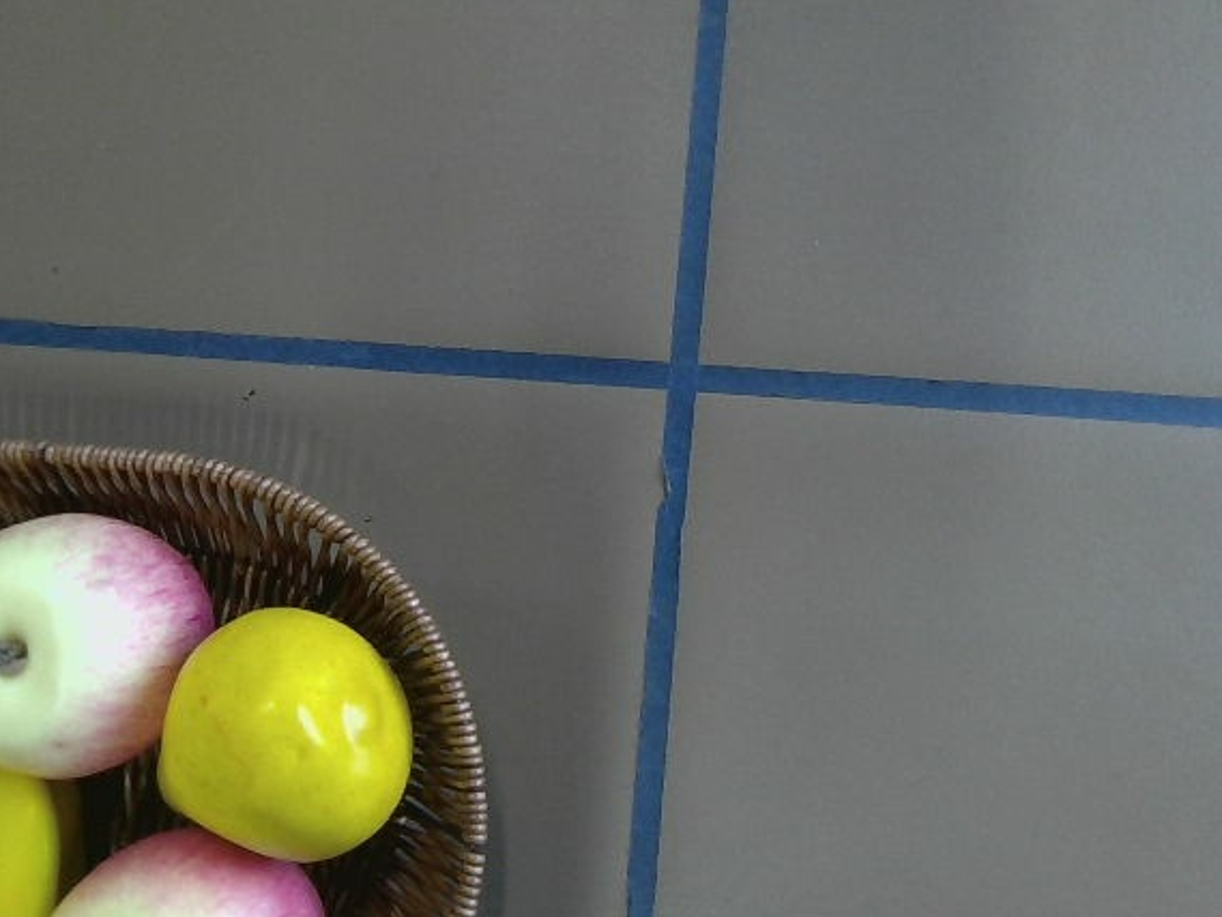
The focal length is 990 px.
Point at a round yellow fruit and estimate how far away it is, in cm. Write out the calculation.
Pixel: (280, 726)
Edges: (175, 687), (408, 781)
Span in the image = sqrt((408 - 175)^2 + (781 - 687)^2) = 251 px
Real span ≈ 7.3 cm
Depth = focal length * real span / span in the image = 990 * 7.3 / 251 = 28.8 cm
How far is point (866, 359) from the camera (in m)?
0.344
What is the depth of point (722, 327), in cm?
34.9
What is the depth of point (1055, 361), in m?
0.338
